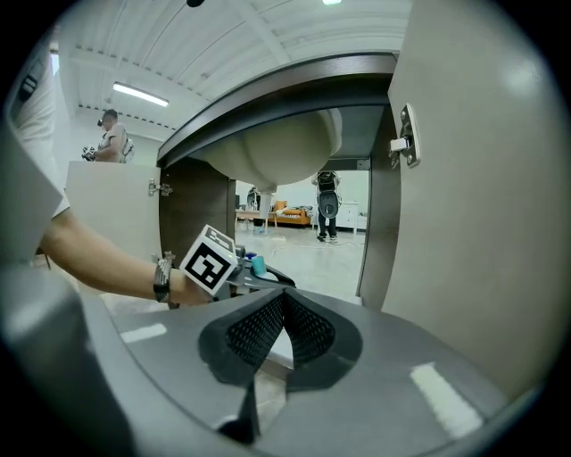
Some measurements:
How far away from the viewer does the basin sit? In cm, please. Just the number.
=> 33.6
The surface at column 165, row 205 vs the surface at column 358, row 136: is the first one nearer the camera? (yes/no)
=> no
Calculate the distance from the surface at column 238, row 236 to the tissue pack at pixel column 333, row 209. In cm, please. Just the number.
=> not in the image
